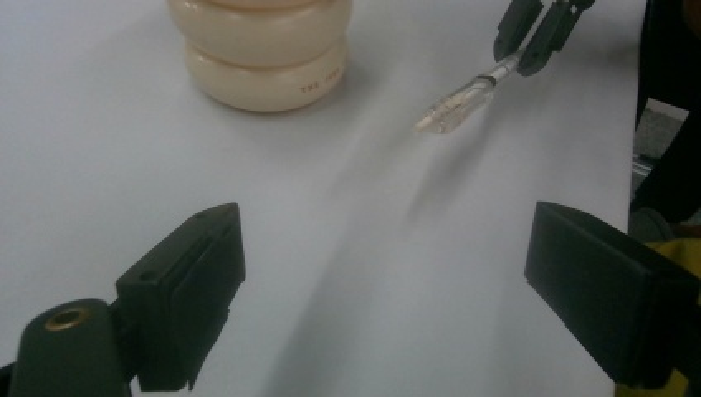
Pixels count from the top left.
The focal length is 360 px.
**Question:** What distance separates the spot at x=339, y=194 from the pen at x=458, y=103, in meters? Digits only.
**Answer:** 0.076

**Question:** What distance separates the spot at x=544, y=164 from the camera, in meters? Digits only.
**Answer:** 0.223

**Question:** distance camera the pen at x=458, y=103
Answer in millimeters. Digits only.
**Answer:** 178

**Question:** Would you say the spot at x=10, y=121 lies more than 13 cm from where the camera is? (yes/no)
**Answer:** yes

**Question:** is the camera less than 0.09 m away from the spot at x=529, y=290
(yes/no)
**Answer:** no

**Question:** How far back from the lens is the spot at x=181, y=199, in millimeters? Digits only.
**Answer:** 183

